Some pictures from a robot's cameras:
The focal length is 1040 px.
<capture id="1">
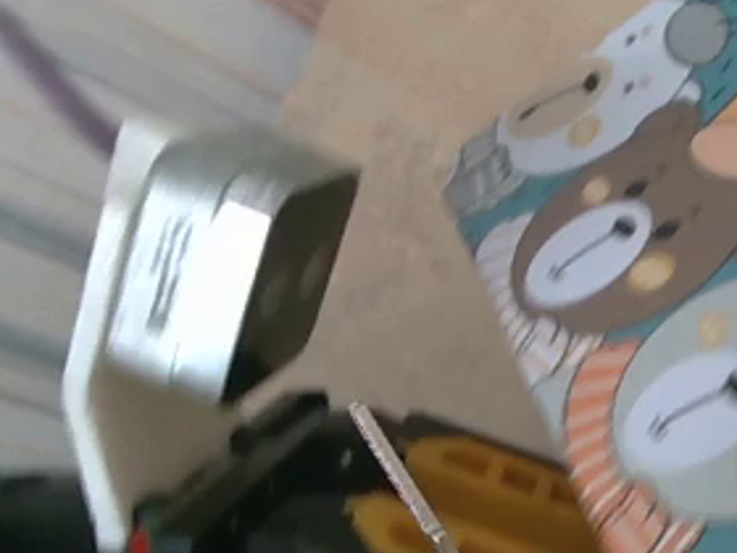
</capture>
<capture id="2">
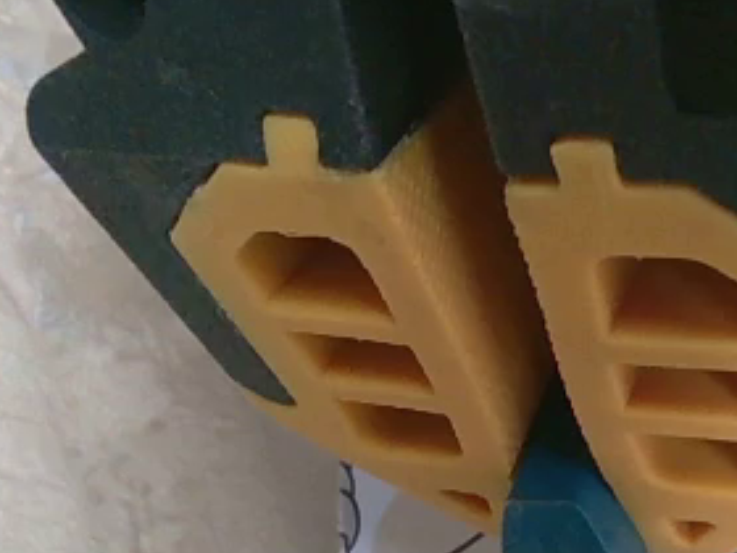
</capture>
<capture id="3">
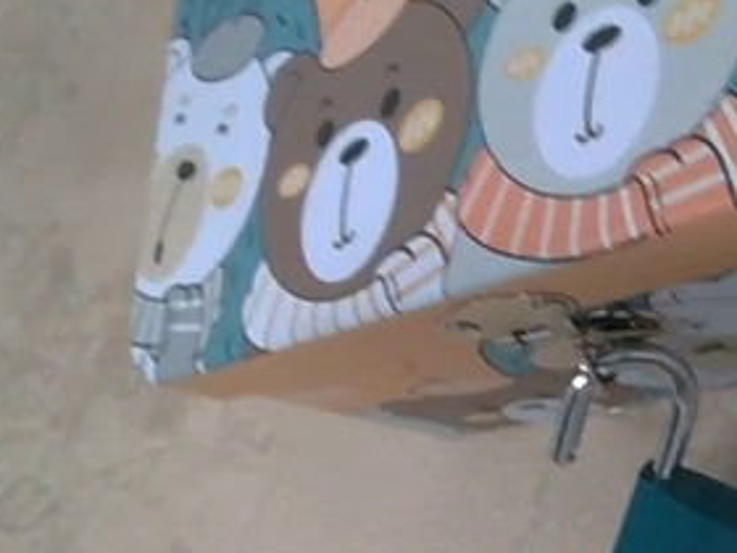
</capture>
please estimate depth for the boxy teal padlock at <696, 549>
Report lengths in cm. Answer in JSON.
{"answer_cm": 15.8}

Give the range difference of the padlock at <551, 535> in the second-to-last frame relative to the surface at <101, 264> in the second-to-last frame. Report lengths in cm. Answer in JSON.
{"answer_cm": -13.0}

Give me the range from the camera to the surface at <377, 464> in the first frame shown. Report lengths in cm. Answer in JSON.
{"answer_cm": 21.9}

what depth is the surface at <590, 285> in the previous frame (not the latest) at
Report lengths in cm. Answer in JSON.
{"answer_cm": 6.7}

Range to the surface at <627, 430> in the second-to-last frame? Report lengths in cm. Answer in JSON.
{"answer_cm": 8.2}

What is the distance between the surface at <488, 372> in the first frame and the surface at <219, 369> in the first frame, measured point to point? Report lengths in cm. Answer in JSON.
{"answer_cm": 21.4}

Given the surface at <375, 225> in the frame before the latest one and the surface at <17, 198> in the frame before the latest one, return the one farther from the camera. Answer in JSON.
{"answer": "surface at <17, 198> in the frame before the latest one"}

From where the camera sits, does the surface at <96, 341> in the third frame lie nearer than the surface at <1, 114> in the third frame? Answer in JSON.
{"answer": true}

